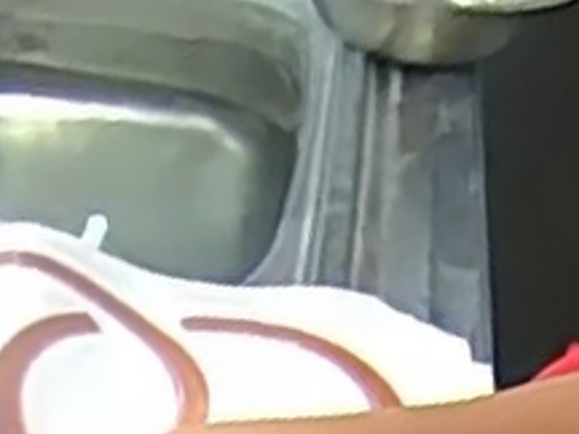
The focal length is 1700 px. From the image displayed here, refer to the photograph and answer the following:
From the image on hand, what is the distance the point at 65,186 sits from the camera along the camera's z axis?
902mm

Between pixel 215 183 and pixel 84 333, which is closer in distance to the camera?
pixel 84 333

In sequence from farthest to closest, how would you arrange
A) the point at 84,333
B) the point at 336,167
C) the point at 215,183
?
the point at 215,183, the point at 336,167, the point at 84,333

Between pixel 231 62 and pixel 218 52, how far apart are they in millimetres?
10

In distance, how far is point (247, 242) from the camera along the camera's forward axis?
910 mm

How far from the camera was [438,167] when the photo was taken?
0.79 meters

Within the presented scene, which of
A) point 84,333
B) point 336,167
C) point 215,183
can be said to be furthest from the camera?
point 215,183

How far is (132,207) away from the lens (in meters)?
0.89

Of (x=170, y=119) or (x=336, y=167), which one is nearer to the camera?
(x=336, y=167)

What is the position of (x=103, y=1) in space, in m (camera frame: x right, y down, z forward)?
(-0.116, -0.135, 1.073)

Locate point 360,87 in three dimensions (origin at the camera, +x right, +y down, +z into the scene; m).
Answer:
(0.036, -0.066, 0.857)

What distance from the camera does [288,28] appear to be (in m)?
1.04

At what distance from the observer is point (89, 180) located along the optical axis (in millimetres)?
907

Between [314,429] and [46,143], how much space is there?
64.1cm

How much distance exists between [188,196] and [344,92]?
4.27 inches

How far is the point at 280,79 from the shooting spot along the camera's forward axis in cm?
103.1

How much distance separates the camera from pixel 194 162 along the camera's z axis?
3.004 feet

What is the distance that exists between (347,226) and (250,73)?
0.33 m

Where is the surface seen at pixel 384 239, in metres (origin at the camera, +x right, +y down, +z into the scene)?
(0.040, 0.010, 0.717)

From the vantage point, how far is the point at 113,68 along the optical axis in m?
1.06

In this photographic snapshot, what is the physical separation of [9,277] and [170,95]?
39.5 cm

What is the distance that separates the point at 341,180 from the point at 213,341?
14.7 cm
